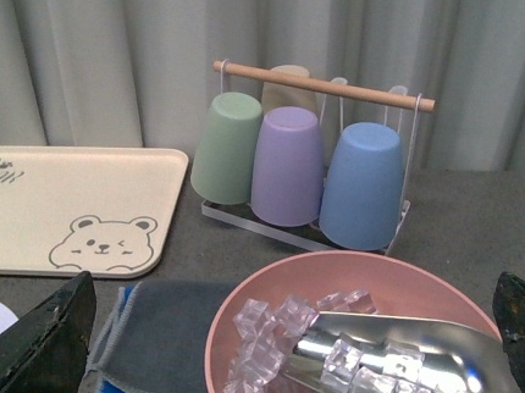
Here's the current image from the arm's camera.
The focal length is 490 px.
- What do the fingertips have to move, sideways, up/down and forward/back, to reach the pink bowl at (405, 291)?
A) left: 11.8 cm, up: 20.1 cm, forward: 21.0 cm B) left: 11.8 cm, down: 20.1 cm, forward: 21.0 cm C) right: 11.8 cm, down: 20.1 cm, forward: 21.0 cm D) right: 11.8 cm, up: 20.1 cm, forward: 21.0 cm
- C) right: 11.8 cm, down: 20.1 cm, forward: 21.0 cm
